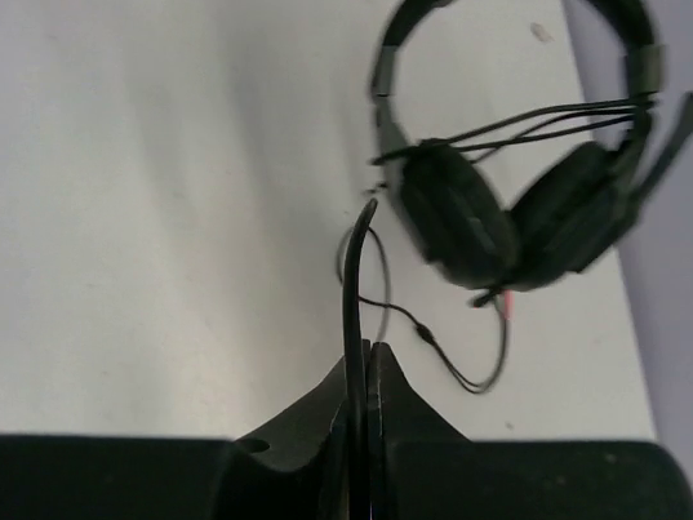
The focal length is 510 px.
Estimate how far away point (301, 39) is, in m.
0.47
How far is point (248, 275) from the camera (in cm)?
41.6
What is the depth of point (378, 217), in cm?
47.9
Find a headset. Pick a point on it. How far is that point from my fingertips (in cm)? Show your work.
Where the fingertips would meet: at (369, 352), depth ~ 14.9 cm
Headset: at (585, 204), depth ~ 27.2 cm
Forward = object depth - fingertip depth = 27.2 - 14.9 = 12.3 cm
Right of the fingertips ~ 11.1 cm
Down from the fingertips ~ -6.6 cm
Distance = sqrt(forward**2 + right**2 + down**2) = sqrt(12.3**2 + 11.1**2 + (-6.6)**2) = 17.8 cm
